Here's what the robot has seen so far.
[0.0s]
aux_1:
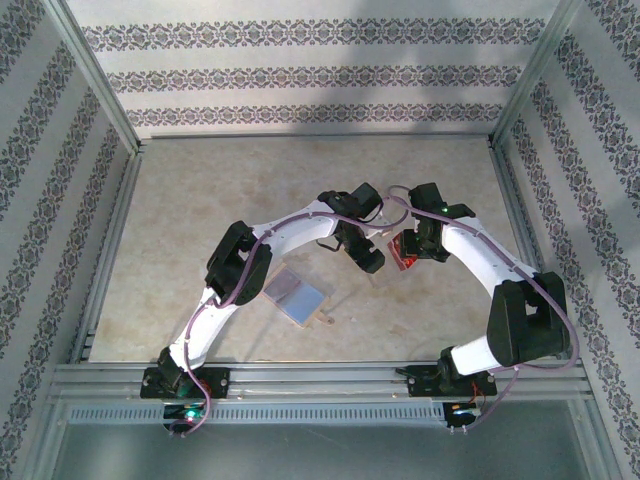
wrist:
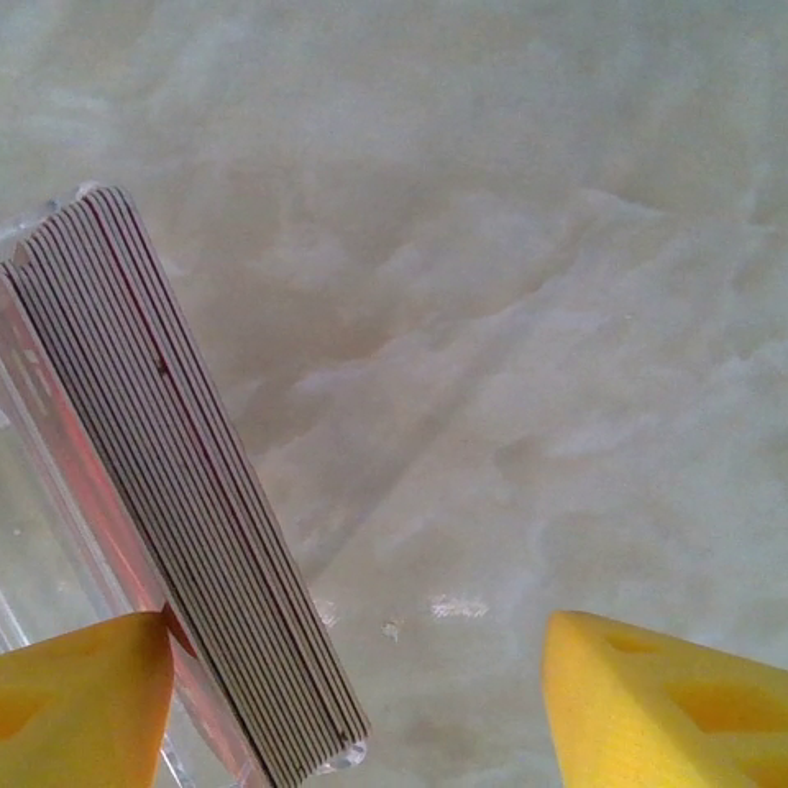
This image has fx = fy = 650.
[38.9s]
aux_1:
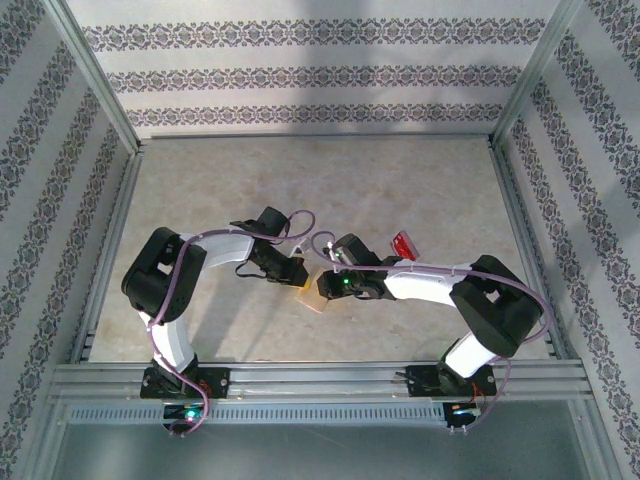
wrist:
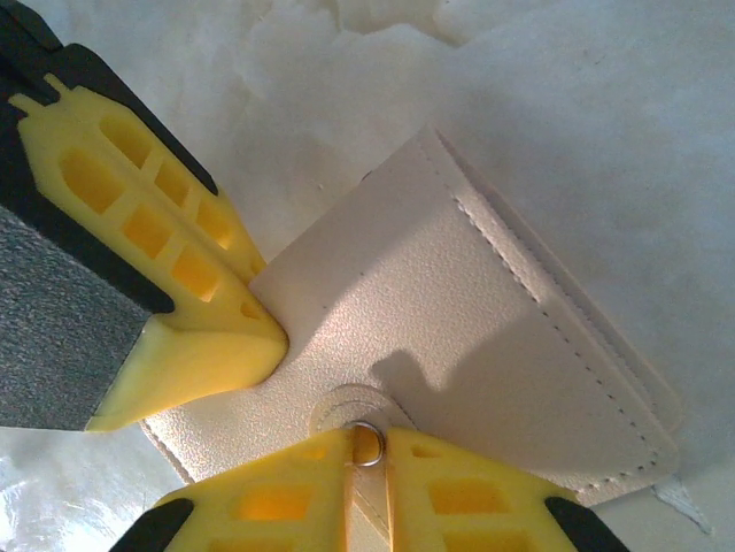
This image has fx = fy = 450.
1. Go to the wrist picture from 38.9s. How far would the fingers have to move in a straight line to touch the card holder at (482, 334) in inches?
Measured at the fingertips, my distance to the card holder at (482, 334) is 1.4 inches.
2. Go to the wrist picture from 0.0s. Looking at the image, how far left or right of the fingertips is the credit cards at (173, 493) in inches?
I need to move sideways to line up with the credit cards at (173, 493), and the move is 1.0 inches left.
